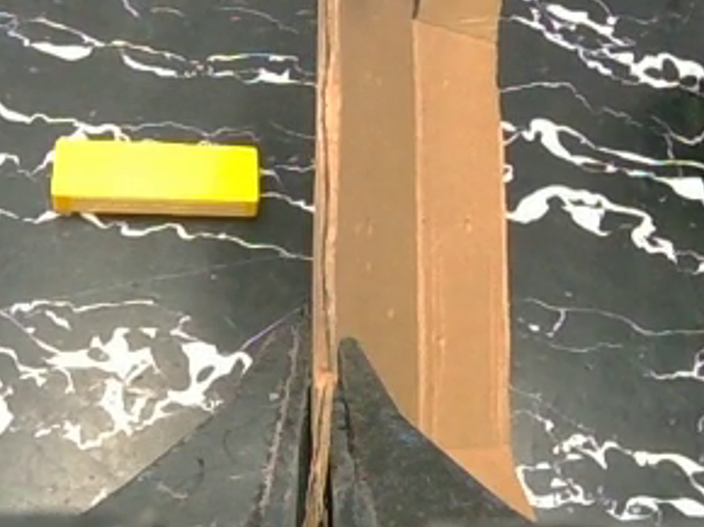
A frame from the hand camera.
Measure the little yellow block for me, longest side. (in millimetres) A rough figure will do.
87 mm
distance from camera to the little yellow block in millimetres? A rough figure will do.
406 mm
Teleop here, how wide is the little yellow block so I can set the jaws in millimetres? A rough figure will do.
33 mm
